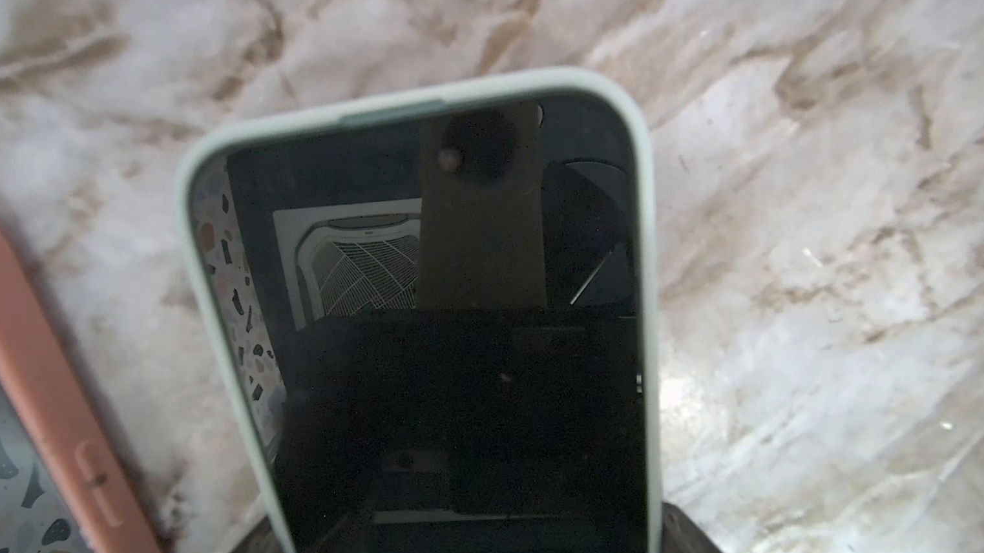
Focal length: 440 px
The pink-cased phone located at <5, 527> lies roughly 3.5 inches from the fingertips.
